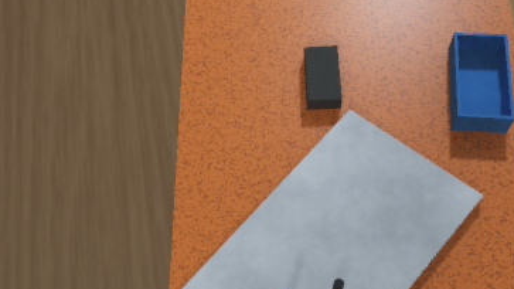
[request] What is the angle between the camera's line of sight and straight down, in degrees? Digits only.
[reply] 30
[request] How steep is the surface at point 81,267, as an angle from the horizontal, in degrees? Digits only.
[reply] 0
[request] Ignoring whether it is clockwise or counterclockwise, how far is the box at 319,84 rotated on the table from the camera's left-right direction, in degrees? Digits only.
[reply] 89
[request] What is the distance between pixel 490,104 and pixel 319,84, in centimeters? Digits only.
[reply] 13.6
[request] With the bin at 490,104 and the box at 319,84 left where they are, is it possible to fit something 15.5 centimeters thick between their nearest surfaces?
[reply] no
